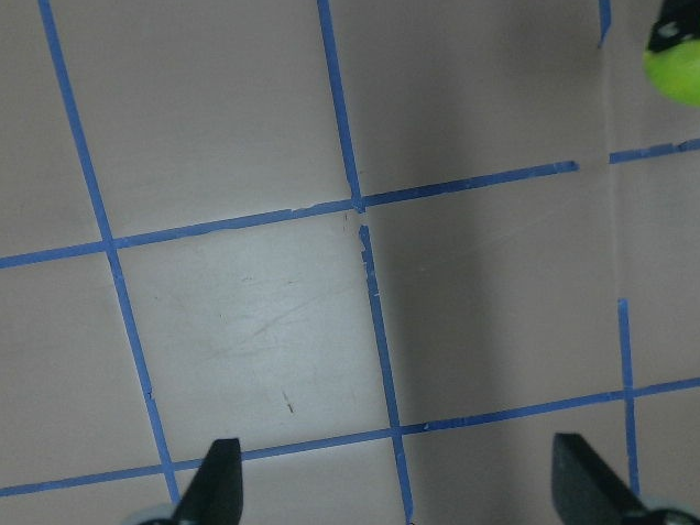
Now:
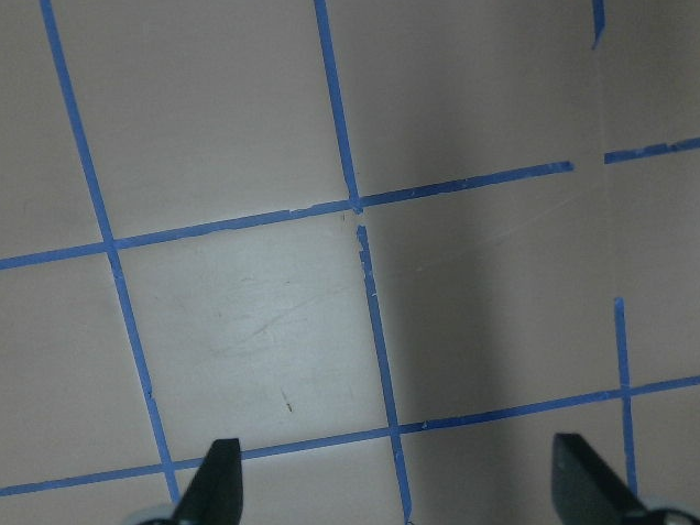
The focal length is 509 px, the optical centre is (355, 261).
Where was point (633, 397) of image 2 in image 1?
[636, 399]
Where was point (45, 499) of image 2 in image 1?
[44, 499]
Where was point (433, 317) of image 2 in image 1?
[435, 318]
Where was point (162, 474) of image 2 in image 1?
[162, 475]
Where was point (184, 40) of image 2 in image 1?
[184, 36]
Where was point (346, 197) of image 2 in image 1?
[348, 197]
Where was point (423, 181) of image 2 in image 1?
[426, 180]
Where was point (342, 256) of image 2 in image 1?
[344, 256]
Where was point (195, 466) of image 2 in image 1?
[195, 466]
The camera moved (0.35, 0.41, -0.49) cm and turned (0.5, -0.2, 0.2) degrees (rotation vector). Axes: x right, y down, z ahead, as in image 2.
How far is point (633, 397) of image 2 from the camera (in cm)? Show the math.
In image 1: (636, 399)
Lens distortion: small
Corrected for the turn = (636, 399) rotated by (-0.5, 0.2, -0.2) degrees = (639, 403)
Disparity in x = 639 - 633 = 6 px, too small to triangulate
Depth ≈ 52.5 cm
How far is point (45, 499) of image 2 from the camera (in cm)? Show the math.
In image 1: (44, 499)
Lens distortion: small
Corrected for the turn = (44, 499) rotated by (-0.5, 0.2, -0.2) degrees = (46, 505)
Disparity in y = 505 - 499 = 6 px, too small to triangulate
Depth ≈ 54.1 cm
